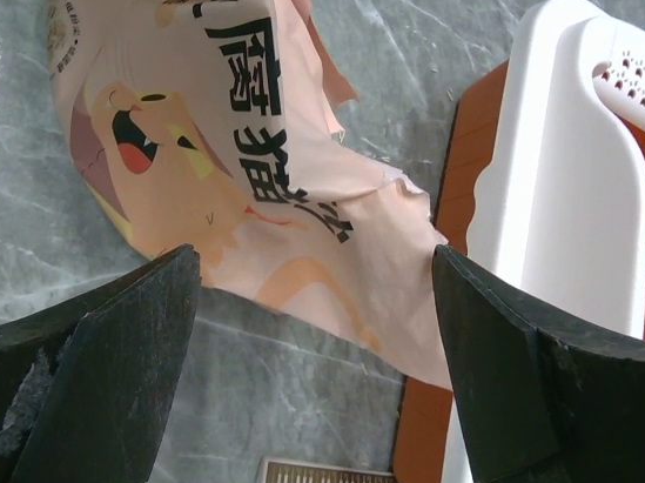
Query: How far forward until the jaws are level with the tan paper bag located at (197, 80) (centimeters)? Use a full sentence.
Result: In the gripper's forward direction, the gap from the tips to the tan paper bag located at (197, 80) measures 4.2 centimeters.
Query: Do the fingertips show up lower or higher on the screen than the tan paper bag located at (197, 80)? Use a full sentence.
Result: In the image, the fingertips appear lower than the tan paper bag located at (197, 80).
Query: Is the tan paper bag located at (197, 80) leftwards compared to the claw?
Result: Yes
